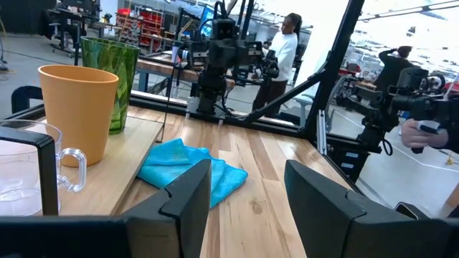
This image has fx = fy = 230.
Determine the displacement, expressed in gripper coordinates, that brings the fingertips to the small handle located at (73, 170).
21.6 cm to the left; 9.5 cm down; 16.8 cm forward
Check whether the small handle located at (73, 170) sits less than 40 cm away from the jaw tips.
yes
